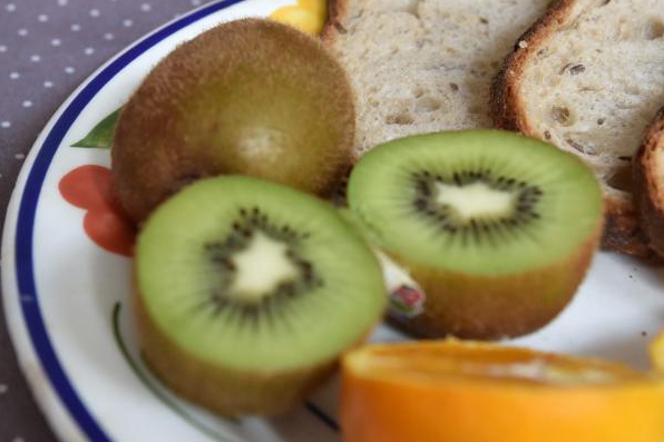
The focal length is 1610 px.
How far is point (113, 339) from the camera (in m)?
0.318
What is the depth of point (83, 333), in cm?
31.8
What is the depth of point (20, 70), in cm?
43.2
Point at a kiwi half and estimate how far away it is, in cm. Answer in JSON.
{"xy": [251, 294], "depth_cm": 30.7}
